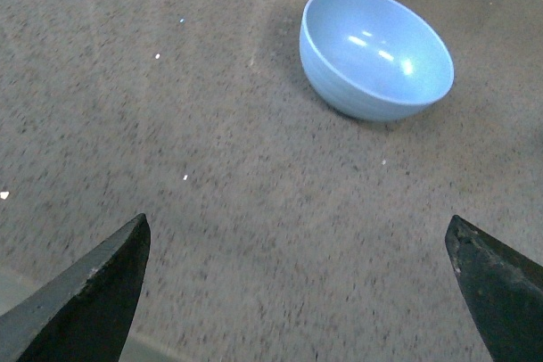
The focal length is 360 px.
lateral move to align with the blue bowl near [374, 61]:
Right 10 cm
TCP to the blue bowl near [374, 61] along tool axis:
27 cm
